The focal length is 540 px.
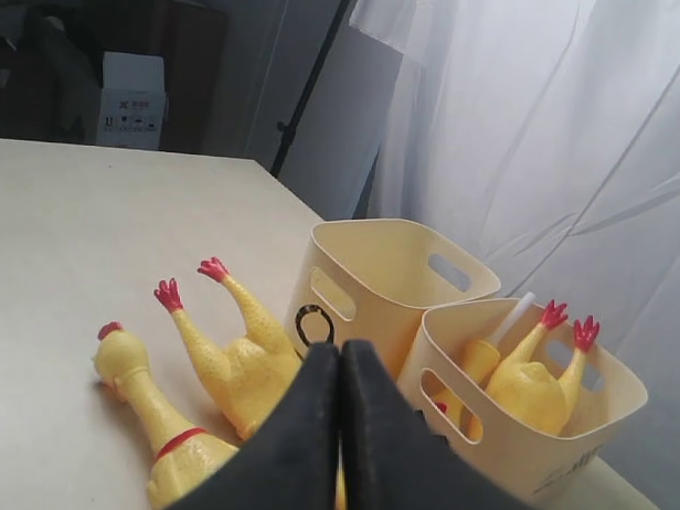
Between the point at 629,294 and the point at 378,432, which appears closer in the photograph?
the point at 378,432

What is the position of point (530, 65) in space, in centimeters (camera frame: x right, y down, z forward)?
(31.2, -31.1, 88.7)

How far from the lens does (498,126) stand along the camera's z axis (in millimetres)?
944

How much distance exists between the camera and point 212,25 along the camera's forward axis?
187.4 centimetres

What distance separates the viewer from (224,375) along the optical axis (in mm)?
512

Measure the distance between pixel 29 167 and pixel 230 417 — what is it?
0.559 meters

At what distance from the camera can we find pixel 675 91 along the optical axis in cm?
72.6

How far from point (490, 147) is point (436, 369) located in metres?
0.570

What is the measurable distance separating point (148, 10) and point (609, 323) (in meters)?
1.585

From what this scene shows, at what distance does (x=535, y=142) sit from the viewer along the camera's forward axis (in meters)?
0.888

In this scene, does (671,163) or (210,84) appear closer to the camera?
(671,163)

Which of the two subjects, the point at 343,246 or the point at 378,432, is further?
the point at 343,246

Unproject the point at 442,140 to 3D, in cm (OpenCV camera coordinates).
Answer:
(19.9, -22.3, 105.1)

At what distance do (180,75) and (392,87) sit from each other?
89.1 cm

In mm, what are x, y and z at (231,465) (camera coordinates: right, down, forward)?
(-14, 28, 74)

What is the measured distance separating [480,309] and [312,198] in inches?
37.88

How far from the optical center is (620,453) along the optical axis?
0.817m

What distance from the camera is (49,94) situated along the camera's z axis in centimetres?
192.1

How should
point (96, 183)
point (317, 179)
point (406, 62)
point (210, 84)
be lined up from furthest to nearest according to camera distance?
1. point (210, 84)
2. point (317, 179)
3. point (406, 62)
4. point (96, 183)

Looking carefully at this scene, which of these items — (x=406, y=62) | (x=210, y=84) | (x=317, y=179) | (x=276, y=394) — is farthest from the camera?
(x=210, y=84)

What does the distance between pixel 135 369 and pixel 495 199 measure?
2.234 ft

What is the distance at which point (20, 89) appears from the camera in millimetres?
1885

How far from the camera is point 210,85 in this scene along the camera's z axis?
1957mm
